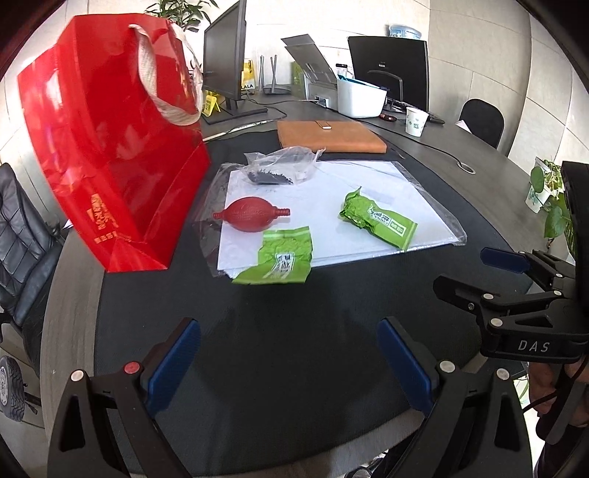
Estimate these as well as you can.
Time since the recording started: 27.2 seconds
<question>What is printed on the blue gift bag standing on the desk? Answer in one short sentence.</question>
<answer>The gift bag is red, not blue, and it has gold-coloured markings.</answer>
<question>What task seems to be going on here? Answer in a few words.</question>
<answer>Handling small items on a desk</answer>
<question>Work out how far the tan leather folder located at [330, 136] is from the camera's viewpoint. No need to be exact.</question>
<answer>41cm</answer>
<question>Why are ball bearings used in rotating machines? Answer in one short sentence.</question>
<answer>They reduce friction between moving parts while supporting the load.</answer>
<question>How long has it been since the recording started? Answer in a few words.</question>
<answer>27.2 seconds</answer>
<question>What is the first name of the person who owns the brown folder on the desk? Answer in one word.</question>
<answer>Unknown</answer>
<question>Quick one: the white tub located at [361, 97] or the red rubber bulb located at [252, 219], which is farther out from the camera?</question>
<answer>the white tub</answer>
